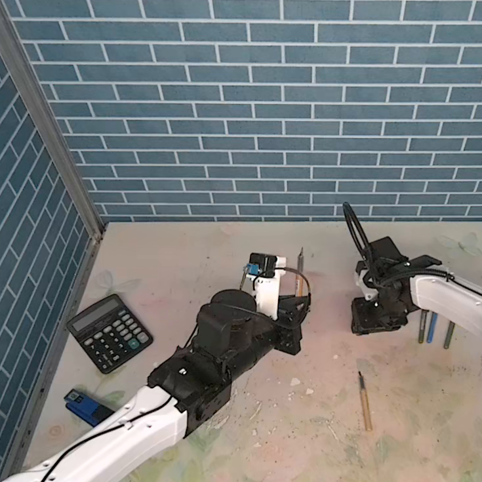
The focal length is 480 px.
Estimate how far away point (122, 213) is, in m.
1.249
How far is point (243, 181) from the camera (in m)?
1.165
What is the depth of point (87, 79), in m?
0.966
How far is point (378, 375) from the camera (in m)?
0.973
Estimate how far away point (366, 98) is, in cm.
99.5
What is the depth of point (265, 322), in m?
0.677
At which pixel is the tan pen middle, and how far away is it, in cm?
(362, 389), 95.0 cm
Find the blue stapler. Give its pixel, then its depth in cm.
(77, 402), 90.0 cm
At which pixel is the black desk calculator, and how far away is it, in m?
(107, 331), 1.007 m
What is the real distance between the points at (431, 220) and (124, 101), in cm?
78.0
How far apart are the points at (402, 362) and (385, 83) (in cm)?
56.7
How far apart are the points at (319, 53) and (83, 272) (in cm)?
76.8
